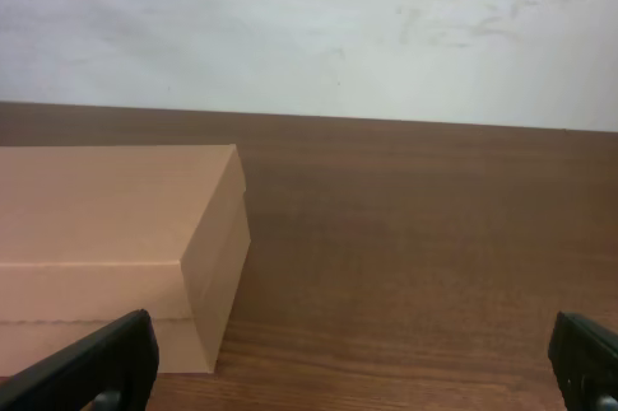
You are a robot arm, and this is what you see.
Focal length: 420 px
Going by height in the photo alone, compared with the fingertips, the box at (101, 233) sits higher.
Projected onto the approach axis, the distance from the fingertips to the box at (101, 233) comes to 4.9 inches.
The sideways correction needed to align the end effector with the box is 5.7 inches left.
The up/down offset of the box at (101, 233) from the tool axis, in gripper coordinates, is 2.0 inches down.
